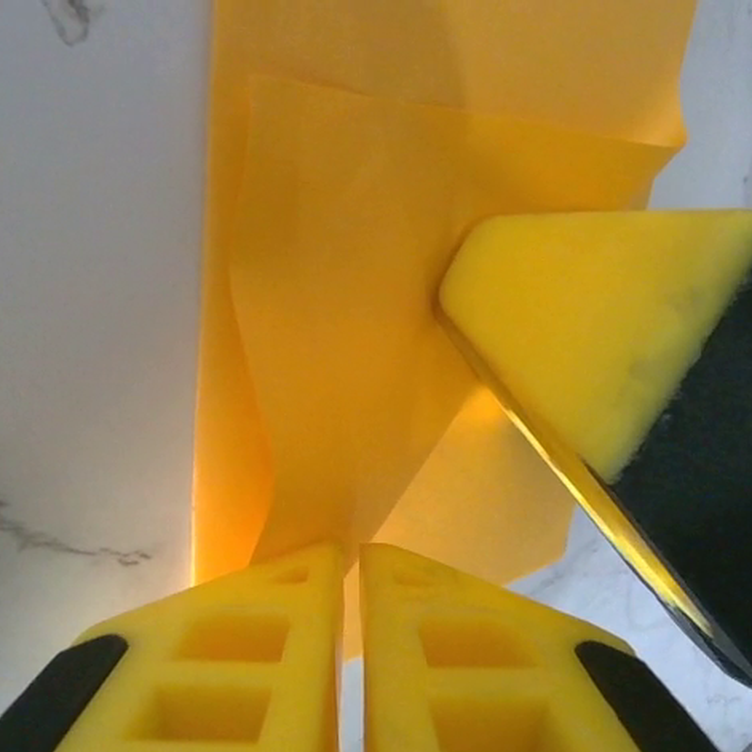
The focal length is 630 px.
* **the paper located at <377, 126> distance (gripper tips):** 6.4 cm.
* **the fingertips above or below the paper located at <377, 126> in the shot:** Below.
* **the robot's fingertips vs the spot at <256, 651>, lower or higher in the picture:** Higher.
